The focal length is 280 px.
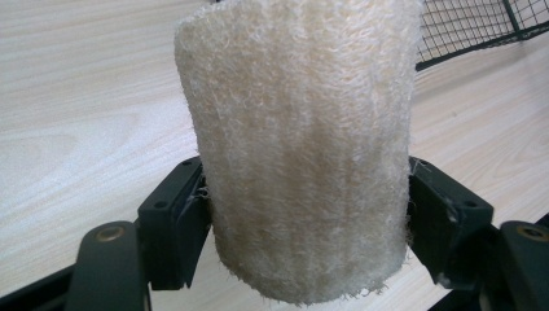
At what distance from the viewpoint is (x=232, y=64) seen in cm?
4.8

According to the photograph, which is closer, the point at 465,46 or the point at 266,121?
the point at 266,121

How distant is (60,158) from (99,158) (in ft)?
0.075

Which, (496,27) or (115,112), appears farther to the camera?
(496,27)

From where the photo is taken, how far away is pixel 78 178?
0.187 meters

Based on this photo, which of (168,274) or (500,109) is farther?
(500,109)

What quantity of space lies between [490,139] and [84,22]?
40.4cm

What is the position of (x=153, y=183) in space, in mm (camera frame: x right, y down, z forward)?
(-87, 20, 201)

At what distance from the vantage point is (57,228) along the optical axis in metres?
0.180

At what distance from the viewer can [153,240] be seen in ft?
0.219

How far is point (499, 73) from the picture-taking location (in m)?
0.335

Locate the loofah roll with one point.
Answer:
(304,149)

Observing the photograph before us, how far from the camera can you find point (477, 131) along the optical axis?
0.310 m

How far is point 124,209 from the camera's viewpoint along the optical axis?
0.193 m

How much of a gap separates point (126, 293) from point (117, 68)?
0.652 feet

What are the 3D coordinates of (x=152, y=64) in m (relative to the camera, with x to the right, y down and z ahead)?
(-0.093, -0.069, 0.211)

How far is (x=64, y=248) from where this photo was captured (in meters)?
0.180

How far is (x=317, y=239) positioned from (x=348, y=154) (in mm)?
18
